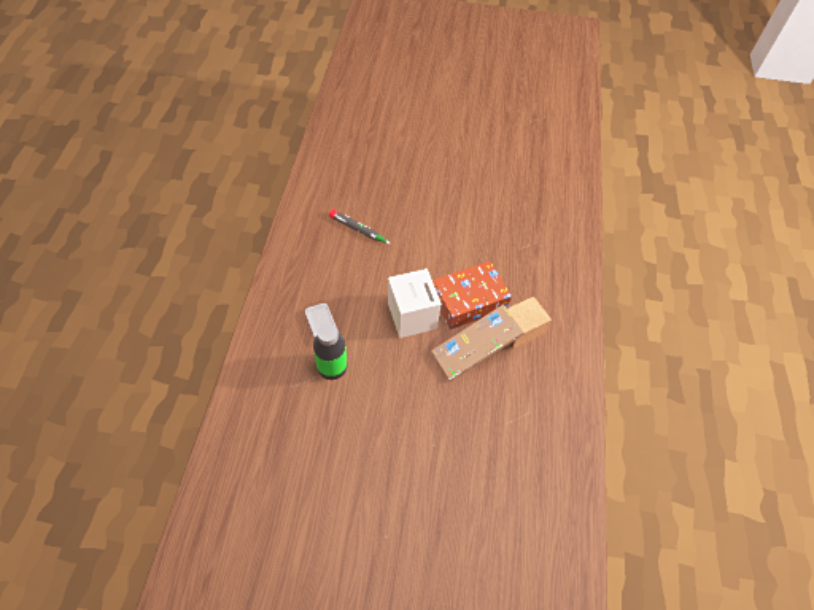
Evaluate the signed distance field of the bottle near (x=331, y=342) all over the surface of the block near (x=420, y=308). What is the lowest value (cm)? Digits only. 9.7
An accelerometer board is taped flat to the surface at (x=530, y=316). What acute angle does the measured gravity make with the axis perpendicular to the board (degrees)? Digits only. 0
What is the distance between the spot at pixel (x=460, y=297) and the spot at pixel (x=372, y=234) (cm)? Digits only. 21.4
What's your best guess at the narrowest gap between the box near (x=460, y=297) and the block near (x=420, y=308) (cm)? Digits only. 1.2
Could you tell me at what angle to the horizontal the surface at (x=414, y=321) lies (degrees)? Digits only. 90
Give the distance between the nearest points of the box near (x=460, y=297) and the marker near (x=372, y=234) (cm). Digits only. 12.5
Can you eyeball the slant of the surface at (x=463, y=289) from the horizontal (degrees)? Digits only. 0
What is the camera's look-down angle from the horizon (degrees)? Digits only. 57
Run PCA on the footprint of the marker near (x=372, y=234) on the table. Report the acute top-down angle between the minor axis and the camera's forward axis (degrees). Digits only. 32
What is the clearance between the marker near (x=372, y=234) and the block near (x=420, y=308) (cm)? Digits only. 11.8
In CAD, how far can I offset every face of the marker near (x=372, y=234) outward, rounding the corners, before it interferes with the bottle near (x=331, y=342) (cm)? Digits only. 23.7
